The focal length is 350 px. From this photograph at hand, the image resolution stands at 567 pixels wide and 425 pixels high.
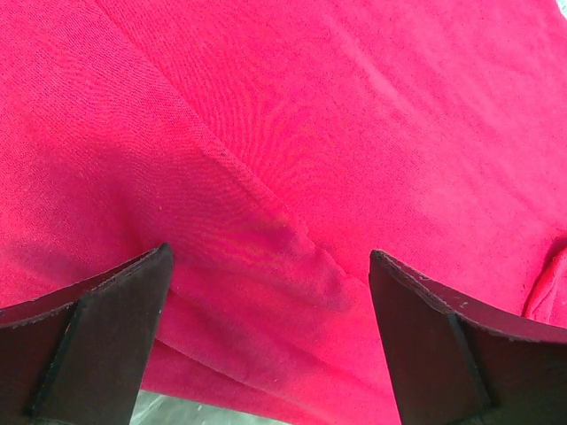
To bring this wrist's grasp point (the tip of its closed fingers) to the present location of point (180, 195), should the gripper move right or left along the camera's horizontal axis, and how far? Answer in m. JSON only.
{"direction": "left", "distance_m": 0.038}

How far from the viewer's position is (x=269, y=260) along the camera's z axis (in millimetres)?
168

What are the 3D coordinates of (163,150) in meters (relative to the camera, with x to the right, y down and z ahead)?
(-0.050, -0.027, 0.144)

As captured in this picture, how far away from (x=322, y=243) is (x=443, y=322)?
0.106 m

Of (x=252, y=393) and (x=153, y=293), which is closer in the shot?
(x=153, y=293)

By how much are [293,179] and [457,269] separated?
0.449 ft

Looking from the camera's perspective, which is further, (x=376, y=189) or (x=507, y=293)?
(x=507, y=293)

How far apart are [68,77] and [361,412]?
0.763ft

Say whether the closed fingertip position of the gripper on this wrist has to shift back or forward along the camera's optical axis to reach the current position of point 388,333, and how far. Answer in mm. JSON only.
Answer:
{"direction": "back", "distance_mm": 28}

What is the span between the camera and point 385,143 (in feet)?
0.624

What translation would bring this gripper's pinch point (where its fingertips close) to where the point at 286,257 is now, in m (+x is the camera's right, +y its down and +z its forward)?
(0.008, 0.003, 0.021)

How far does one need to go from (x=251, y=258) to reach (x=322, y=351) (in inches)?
2.93

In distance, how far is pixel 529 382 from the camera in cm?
5.4

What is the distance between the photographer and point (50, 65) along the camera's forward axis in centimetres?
12.6

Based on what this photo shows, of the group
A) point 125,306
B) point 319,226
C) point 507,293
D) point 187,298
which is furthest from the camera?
point 507,293

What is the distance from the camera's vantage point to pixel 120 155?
5.46 inches

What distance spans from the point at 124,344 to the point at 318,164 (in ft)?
0.387

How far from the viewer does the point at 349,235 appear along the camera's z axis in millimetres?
187

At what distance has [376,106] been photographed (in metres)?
0.185

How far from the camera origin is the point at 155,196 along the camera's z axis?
146 millimetres

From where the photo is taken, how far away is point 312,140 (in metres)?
0.174

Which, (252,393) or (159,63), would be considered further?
(252,393)

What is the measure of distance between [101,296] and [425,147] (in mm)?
183

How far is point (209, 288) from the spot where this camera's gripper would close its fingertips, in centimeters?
3.6

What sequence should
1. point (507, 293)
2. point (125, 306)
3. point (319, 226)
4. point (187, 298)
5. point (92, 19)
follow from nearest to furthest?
point (125, 306) → point (92, 19) → point (187, 298) → point (319, 226) → point (507, 293)

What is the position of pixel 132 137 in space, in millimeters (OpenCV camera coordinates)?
(-60, -31, 139)

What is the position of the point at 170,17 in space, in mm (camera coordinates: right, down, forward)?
(-44, -77, 134)
